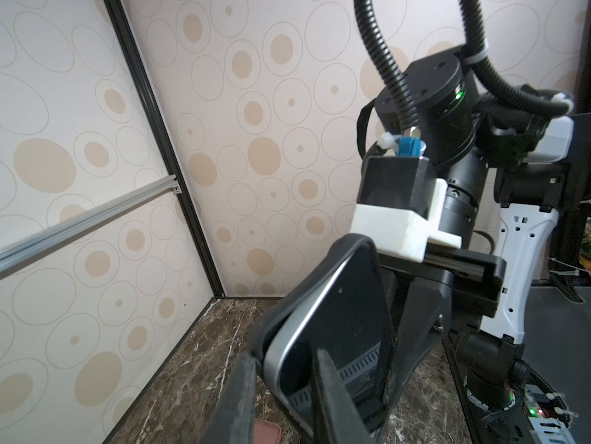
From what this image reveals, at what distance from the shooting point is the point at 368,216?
4.89 inches

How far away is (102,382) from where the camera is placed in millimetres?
564

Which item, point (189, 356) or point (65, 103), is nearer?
point (65, 103)

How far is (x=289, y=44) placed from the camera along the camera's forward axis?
1.981ft

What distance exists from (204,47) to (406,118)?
712 mm

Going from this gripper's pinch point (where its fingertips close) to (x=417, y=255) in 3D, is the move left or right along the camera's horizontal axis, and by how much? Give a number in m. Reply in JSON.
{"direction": "right", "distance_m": 0.063}

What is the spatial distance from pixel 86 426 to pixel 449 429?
73.6 centimetres

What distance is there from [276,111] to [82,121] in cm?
47.2

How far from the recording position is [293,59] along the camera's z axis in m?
0.614

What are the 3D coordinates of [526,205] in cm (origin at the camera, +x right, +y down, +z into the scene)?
(34.7, -2.3, 39.2)

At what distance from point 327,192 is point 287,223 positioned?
0.161 m

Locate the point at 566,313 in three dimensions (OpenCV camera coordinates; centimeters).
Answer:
(59.1, 18.6, 57.2)

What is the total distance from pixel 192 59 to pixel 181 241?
0.518 meters

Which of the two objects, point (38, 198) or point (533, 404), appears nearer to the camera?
point (533, 404)

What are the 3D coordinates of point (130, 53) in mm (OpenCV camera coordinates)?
(-471, -449, 685)

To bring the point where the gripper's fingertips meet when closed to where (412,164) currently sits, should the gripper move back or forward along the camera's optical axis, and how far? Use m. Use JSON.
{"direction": "forward", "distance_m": 0.022}

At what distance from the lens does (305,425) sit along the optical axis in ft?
0.307

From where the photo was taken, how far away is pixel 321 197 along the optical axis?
2.406 ft

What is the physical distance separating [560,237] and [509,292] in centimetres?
39.6

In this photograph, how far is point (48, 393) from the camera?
47.2 centimetres

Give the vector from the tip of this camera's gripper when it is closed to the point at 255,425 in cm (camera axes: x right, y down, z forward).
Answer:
(-7.6, 32.9, 39.9)

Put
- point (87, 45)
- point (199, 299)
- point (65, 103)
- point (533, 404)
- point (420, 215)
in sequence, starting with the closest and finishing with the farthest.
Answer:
point (420, 215), point (533, 404), point (65, 103), point (87, 45), point (199, 299)

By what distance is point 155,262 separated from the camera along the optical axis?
28.74 inches

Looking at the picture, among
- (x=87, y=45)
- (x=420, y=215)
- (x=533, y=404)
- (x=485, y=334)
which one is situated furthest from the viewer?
(x=87, y=45)

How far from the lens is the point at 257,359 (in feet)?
0.285

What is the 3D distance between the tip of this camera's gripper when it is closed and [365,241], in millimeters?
57

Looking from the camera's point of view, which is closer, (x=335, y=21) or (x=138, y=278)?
(x=335, y=21)
